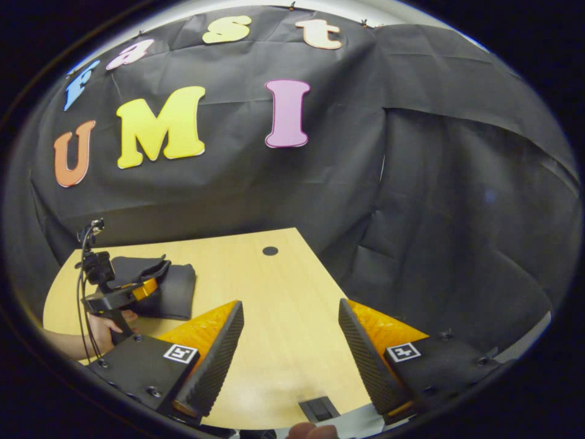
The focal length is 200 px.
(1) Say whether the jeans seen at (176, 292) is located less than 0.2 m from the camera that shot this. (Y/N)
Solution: N
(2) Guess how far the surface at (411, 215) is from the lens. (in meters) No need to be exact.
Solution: ~0.69 m
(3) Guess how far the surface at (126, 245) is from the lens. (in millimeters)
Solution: ~659 mm
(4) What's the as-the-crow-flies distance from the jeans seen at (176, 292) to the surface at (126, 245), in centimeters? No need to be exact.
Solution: ~52 cm
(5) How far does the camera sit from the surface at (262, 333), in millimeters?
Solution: ~369 mm
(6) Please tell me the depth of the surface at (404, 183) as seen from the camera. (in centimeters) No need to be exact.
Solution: ~69 cm
